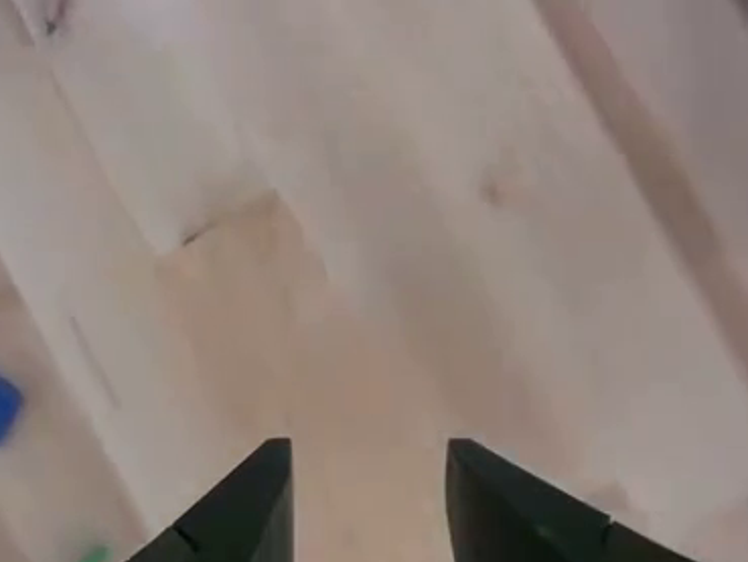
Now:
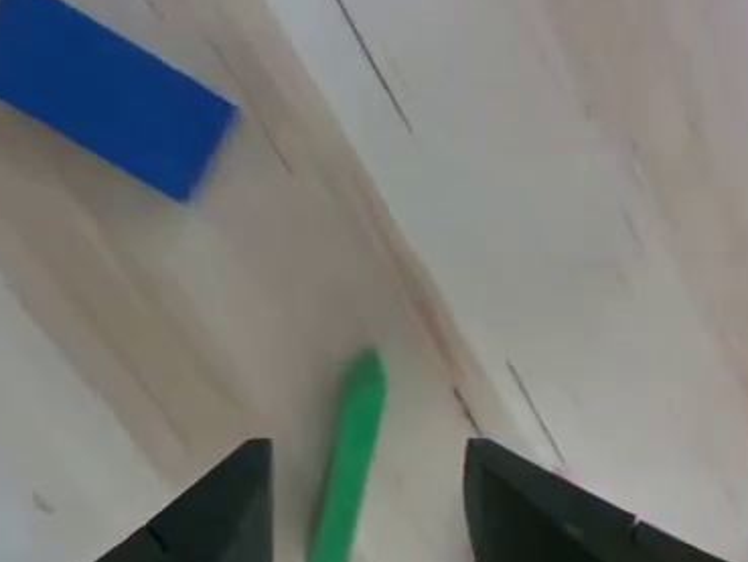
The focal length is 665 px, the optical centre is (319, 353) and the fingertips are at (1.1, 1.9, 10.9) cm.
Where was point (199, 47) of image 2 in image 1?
[8, 361]
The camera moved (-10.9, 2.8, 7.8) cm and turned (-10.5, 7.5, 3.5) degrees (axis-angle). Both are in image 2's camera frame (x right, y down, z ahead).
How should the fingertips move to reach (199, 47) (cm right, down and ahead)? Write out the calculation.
Match in image 1: (8, 361)
Lens distortion: small
With the camera's turn undone = (8, 361) rotated by (10.5, -7.5, -3.5) degrees = (-113, 258)
Shift in x = -113 − 199 = -312 px
Pixels from centre = -113 − 319 = -432 px
Depth = (focal length × move right − pixels from centre × move ahead) / shift = (665 × (-10.9) − (-432) × 7.8) / (-312) = (-7248.5 − (-3369.6)) / (-312) = -3878.9 / (-312) = 12.4 cm
Right of the camera = (x − centre x) × depth / focal length = (199 − 319) × 12.4 / 665 = -2.2 cm
Down from the camera = (y − centre y) × depth / focal length = (47 − 353) × 12.4 / 665 = -5.7 cm
From the fingertips = (right, down, depth) − fingertips = (-2.2, -5.7, 12.4) − (1.1, 1.9, 10.9) = (-3.3, -7.6, 1.5) cm
Between the fingers? no
